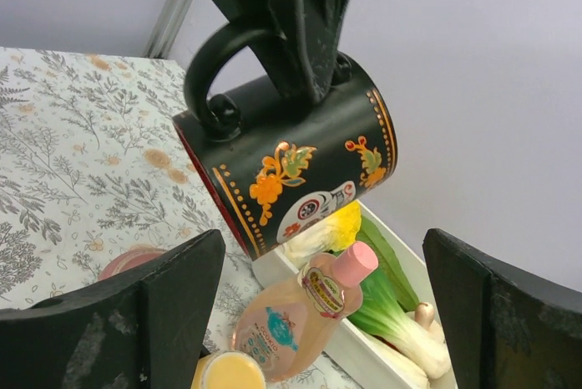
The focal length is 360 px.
lateral correction for the pink-capped bottle at (296, 313):
Left
forward reach from the fingertips to the pink-capped bottle at (296, 313):
4.8cm
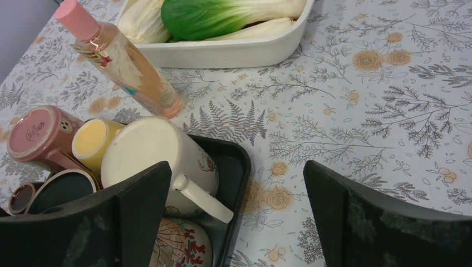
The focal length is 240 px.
lateral correction for the pink-capped bottle at (102, 44):
Left
forward reach from the fingertips to the pink mug at (46, 127):
13.0cm
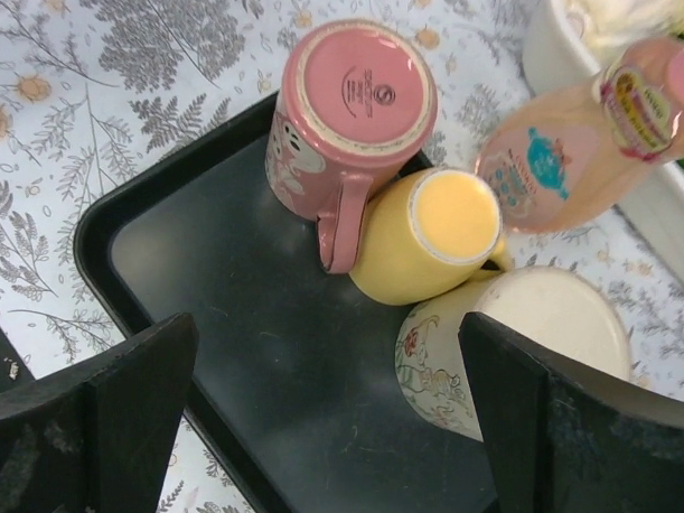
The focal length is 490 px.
lateral correction for the yellow mug at (432, 230):
Right
forward reach from the fingertips to the tray at (191, 244):
14.4cm
